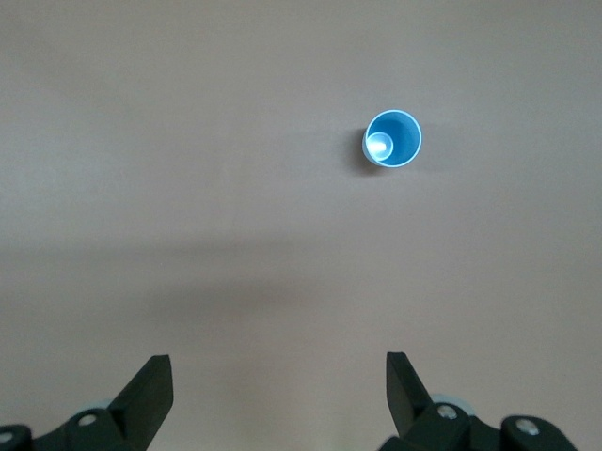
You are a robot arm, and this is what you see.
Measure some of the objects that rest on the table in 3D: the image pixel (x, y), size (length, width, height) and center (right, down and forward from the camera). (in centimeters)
1. blue cup: [393, 138]; [8.0, 7.7, 6.8]; [14.1, -13.5, 57.5] cm

